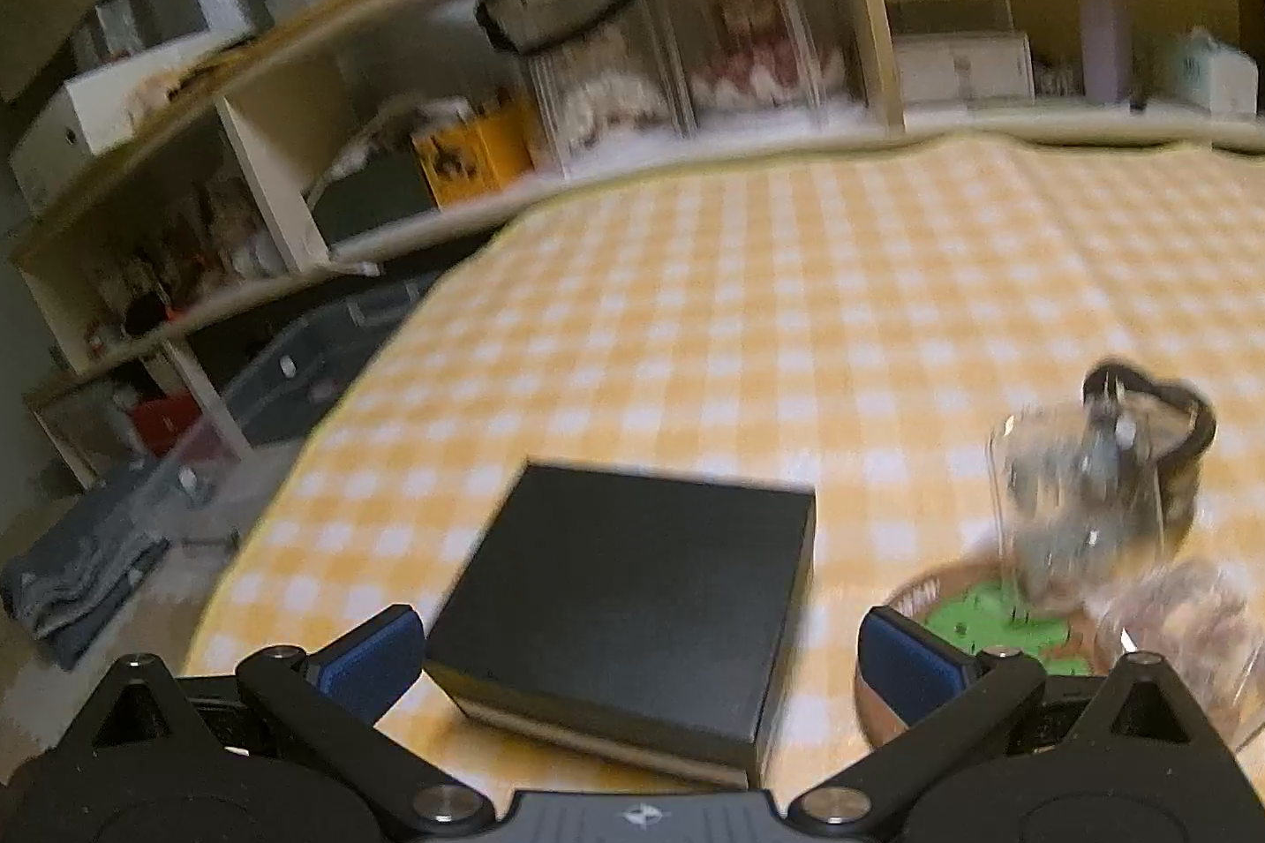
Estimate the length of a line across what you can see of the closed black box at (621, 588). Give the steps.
Actual span ≈ 10.0 cm
Opposite edges: (589, 755), (644, 473)
Apparent span = √((644 − 589)² + (755 − 473)²) = 287 px
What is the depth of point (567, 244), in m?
0.525
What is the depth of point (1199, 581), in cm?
19.2
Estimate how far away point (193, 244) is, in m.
0.926
